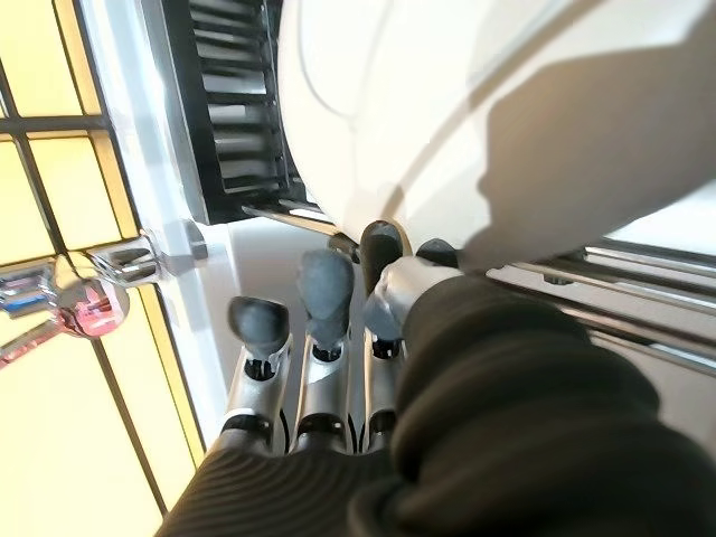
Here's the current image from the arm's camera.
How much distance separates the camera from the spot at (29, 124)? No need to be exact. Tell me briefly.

Close to 10 inches.

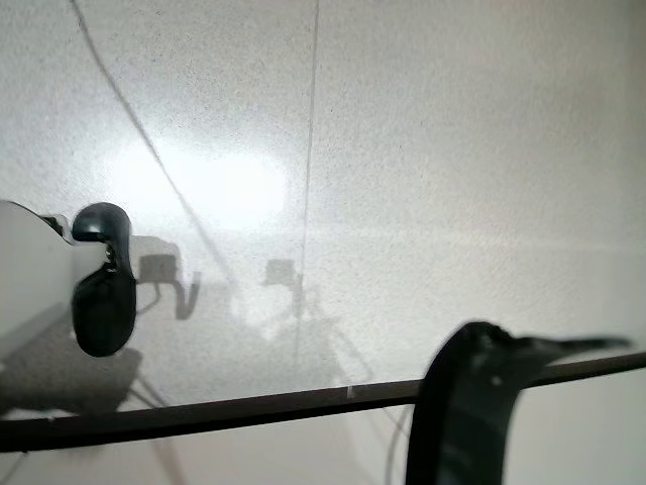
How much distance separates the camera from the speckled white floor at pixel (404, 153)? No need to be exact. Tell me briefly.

Close to 8 inches.

